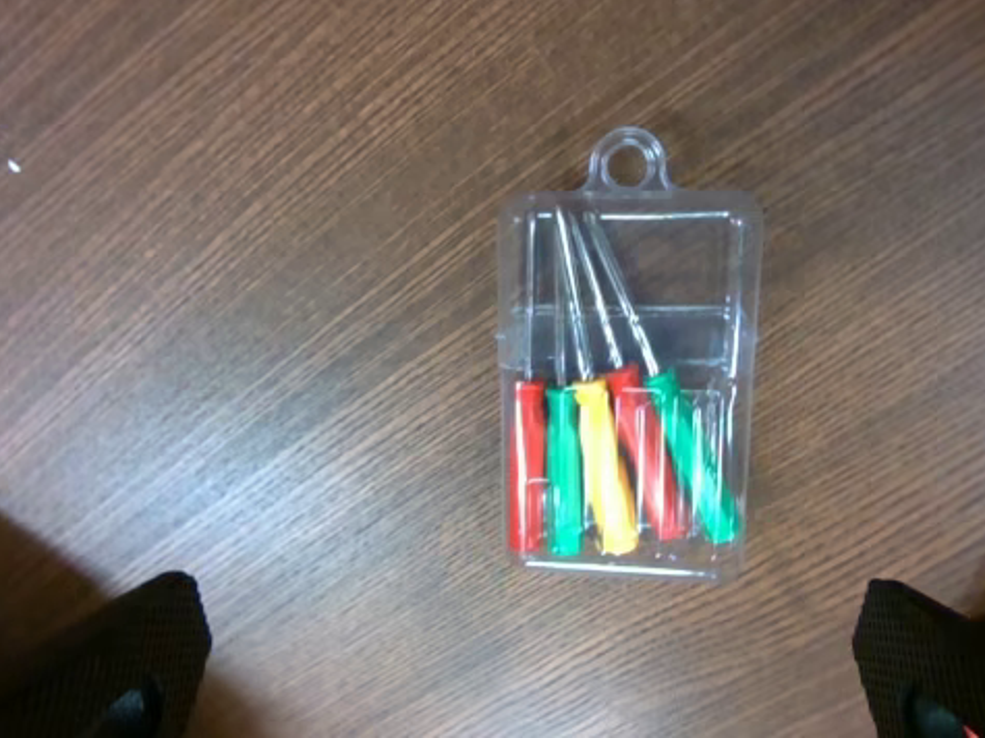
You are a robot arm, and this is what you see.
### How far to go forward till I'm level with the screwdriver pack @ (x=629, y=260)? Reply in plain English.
The screwdriver pack lies ahead of the gripper tips, along the gripper axis, by 12.6 cm.

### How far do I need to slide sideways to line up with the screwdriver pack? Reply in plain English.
To line the gripper up with the screwdriver pack, it needs to move 2.8 cm to the right.

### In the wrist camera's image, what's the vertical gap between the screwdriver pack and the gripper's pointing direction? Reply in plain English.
From the hand camera's perspective, the screwdriver pack is offset from the gripper centerline by 1.5 cm up.

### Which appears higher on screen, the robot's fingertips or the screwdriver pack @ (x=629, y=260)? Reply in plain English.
In the photo, the screwdriver pack @ (x=629, y=260) appears higher than the robot's fingertips.

